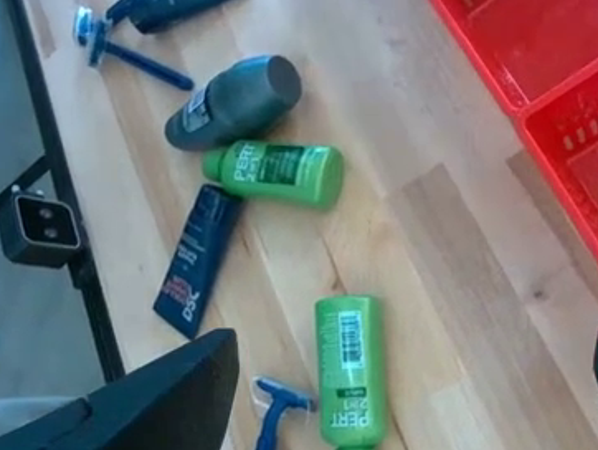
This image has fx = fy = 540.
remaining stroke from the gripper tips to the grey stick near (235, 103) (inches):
10
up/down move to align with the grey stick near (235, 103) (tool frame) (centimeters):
3 up
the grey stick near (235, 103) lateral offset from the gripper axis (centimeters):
10 to the left
